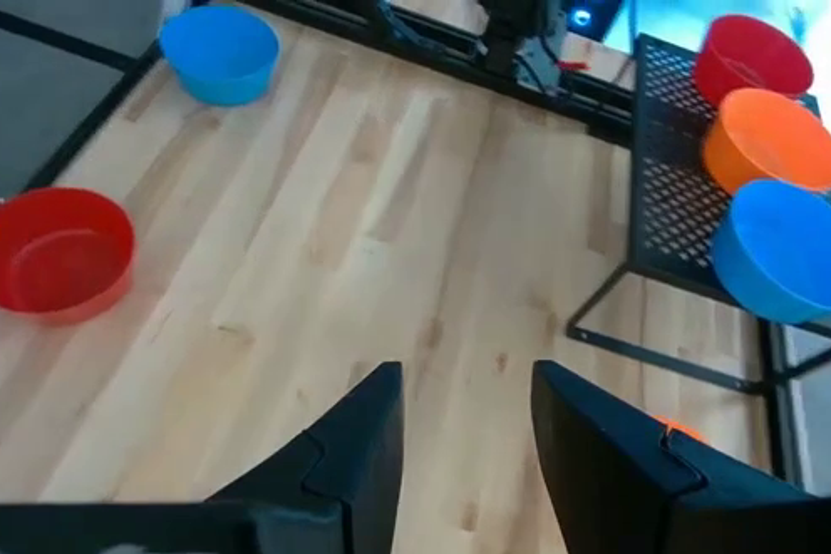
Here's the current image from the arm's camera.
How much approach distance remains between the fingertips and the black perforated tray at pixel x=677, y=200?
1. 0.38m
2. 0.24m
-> 1
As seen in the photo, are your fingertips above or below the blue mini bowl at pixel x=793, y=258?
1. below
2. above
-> 1
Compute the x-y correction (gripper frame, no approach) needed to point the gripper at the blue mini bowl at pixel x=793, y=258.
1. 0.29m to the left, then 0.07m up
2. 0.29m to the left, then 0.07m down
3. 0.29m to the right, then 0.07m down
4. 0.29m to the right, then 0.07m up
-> 3
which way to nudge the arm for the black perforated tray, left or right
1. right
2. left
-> 1
